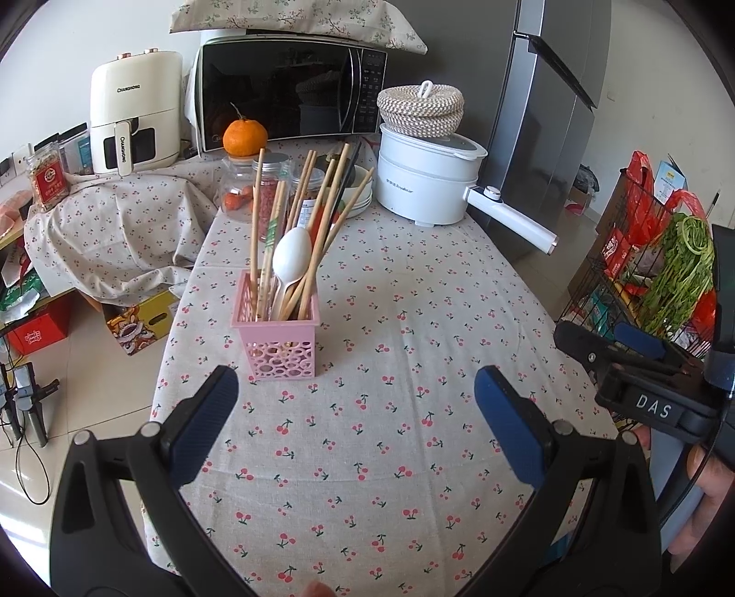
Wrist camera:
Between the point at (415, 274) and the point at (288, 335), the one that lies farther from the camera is the point at (415, 274).
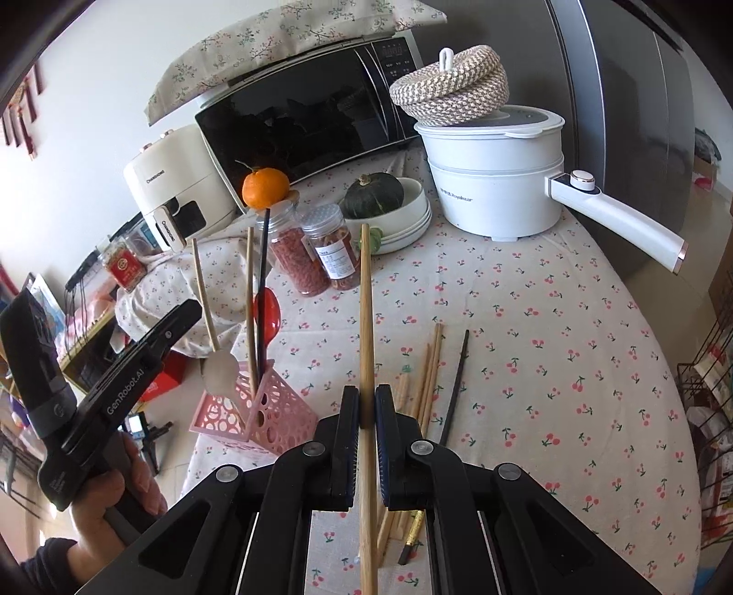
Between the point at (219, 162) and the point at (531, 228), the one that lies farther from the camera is the point at (219, 162).
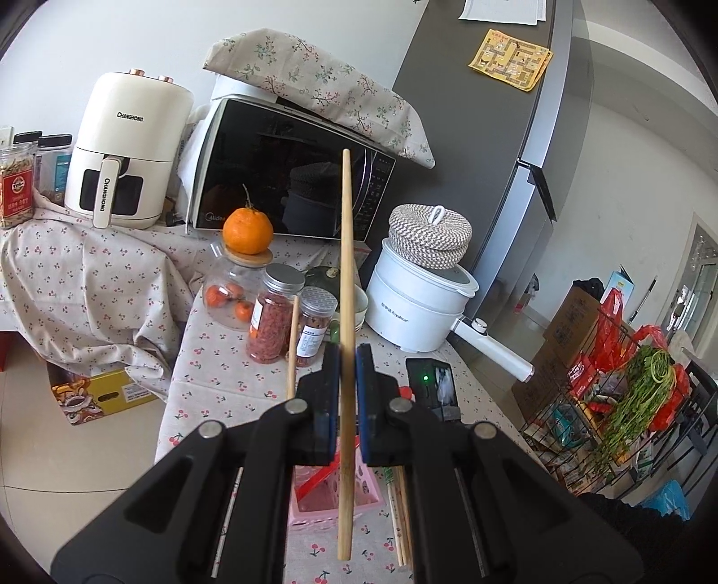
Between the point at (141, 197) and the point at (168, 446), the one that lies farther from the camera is the point at (141, 197).
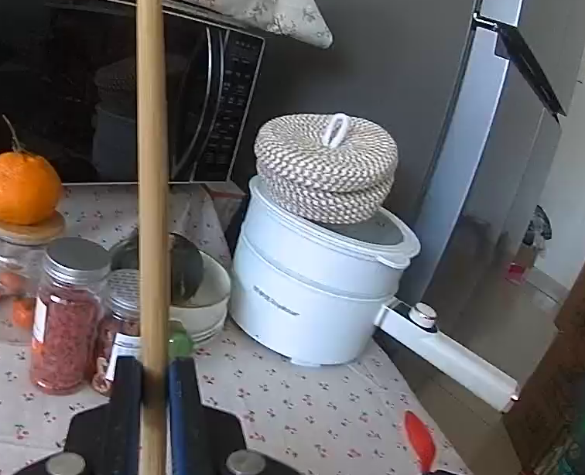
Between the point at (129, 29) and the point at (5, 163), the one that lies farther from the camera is the point at (129, 29).
